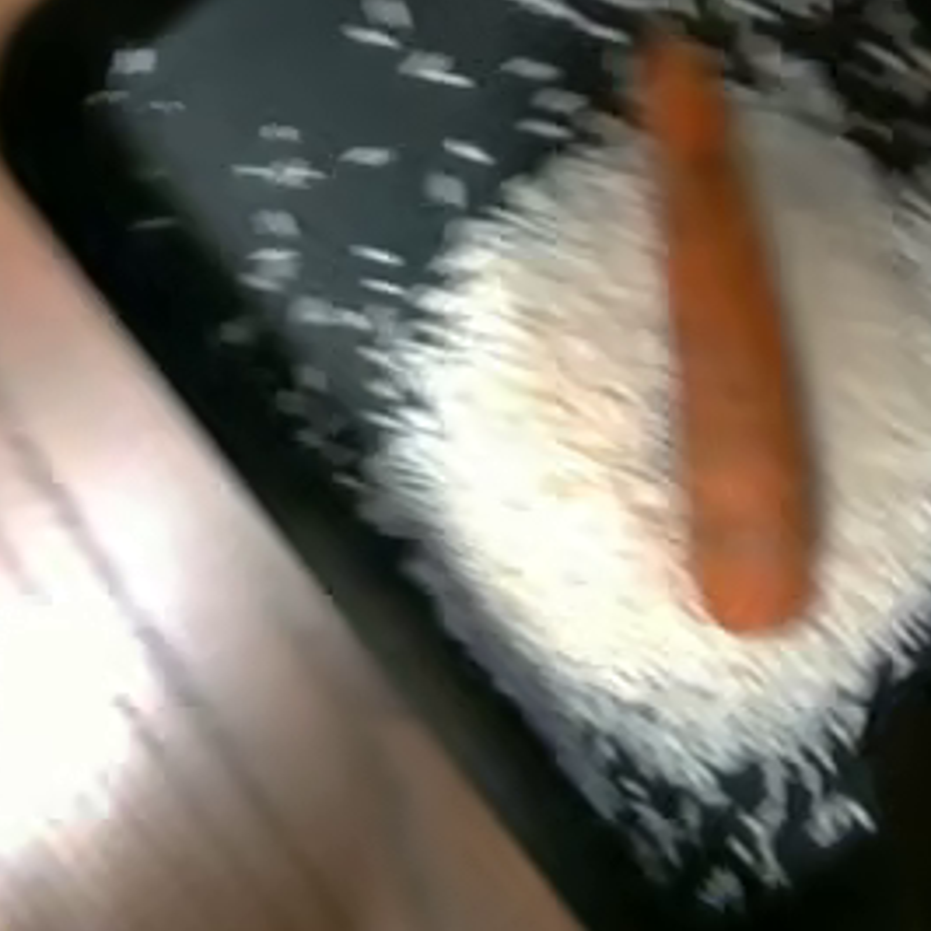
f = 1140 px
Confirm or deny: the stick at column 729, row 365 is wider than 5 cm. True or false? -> False
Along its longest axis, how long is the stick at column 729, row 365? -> 12.4 cm end to end.
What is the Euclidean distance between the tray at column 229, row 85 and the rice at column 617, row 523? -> About 13.4 cm.
